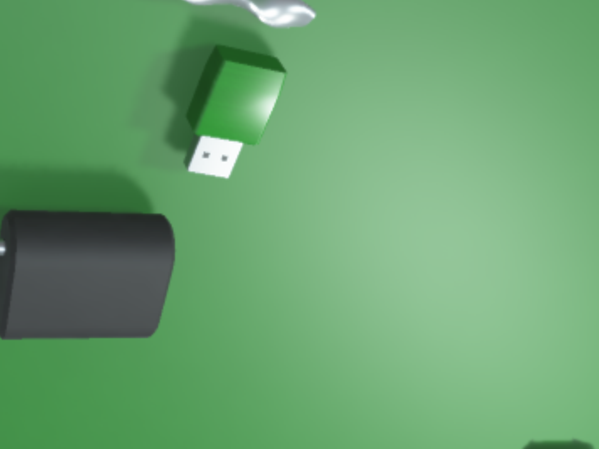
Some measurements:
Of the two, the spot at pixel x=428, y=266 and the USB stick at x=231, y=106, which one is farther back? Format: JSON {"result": "spot at pixel x=428, y=266"}
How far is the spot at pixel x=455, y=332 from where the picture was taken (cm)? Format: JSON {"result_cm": 36.5}
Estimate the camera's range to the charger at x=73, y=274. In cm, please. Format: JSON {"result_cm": 27.2}
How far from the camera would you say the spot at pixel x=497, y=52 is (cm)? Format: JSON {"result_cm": 30.1}
